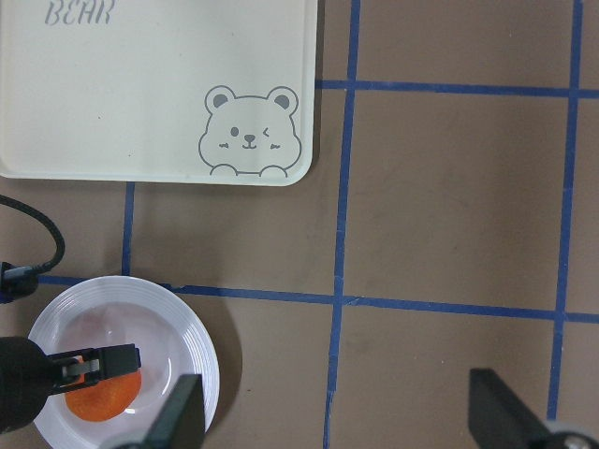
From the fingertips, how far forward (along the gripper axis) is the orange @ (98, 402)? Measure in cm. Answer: Roughly 25.9 cm.
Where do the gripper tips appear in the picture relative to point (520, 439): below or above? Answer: Above.
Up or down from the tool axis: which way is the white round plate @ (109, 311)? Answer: Down.
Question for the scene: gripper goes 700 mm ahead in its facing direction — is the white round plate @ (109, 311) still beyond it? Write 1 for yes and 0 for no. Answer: 0
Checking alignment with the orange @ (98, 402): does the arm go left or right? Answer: Left.
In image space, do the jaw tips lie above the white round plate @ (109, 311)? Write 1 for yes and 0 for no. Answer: 0.
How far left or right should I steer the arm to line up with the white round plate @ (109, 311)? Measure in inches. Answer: Left by 9.0 in.
